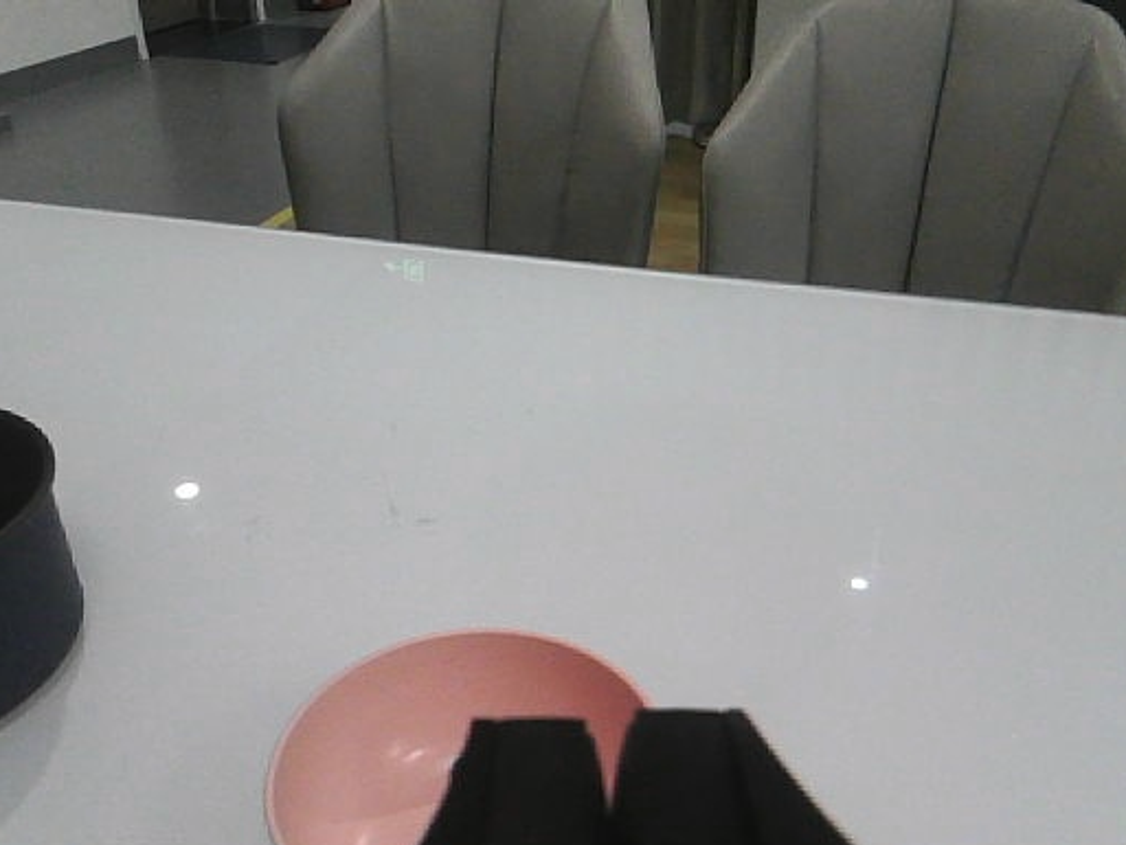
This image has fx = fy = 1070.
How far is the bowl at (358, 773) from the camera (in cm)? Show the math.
Real span ≈ 13.0 cm
Edge pixels: (275, 841), (598, 659)
Apparent span = sqrt((598 - 275)^2 + (841 - 659)^2) = 371 px
Depth = focal length * real span / apparent span = 1070 * 13.0 / 371 = 37.5 cm
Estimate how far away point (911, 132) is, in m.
1.156
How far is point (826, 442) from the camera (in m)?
0.657
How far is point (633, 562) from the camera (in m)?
0.558
